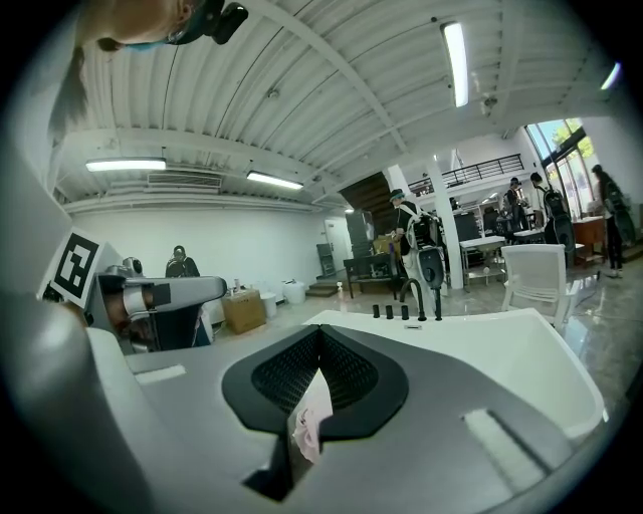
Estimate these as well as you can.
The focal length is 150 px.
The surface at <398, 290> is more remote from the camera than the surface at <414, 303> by 0.7 m.
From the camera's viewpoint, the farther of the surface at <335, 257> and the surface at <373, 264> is the surface at <335, 257>.
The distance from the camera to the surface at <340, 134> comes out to 2.0 m.
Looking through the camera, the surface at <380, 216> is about 4.1 m away.
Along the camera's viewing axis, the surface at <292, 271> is 4.1 m out.
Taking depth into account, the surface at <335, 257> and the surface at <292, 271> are 1.9 m apart.
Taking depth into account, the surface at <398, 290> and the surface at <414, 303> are 0.7 m apart.
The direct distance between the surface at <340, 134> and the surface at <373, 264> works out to 2.5 m.
